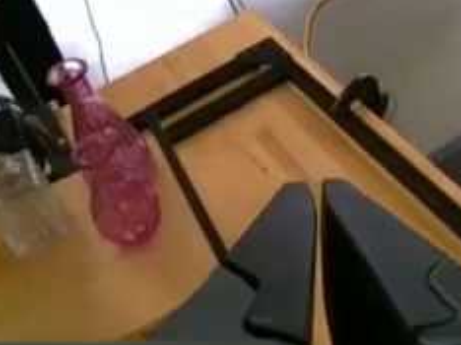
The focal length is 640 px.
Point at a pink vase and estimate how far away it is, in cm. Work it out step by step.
Location: (111, 148)
Edges: (81, 61), (140, 241)
Apparent span = sqrt((140 - 81)^2 + (241 - 61)^2) = 189 px
True span ≈ 16.1 cm
Distance = focal length * true span / apparent span = 640 * 16.1 / 189 = 54.5 cm
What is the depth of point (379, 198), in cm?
72.8
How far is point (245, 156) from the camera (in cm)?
81.6
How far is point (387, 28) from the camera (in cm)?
228.6
